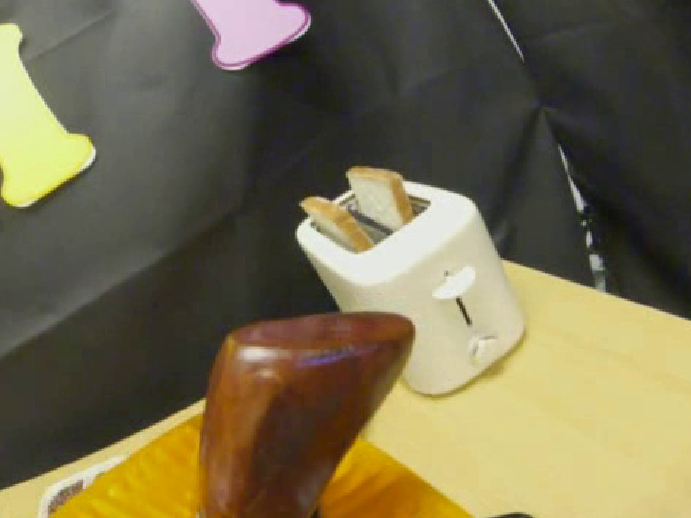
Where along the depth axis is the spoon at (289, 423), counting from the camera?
Approx. 6.3 centimetres.
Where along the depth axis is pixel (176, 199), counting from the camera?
Approx. 60.4 centimetres.
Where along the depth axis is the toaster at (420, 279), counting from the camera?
Approx. 33.4 centimetres.
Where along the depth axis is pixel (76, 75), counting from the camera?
Approx. 53.8 centimetres.
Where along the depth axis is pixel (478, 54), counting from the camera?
Approx. 76.0 centimetres.
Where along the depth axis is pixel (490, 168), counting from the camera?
Approx. 80.6 centimetres.
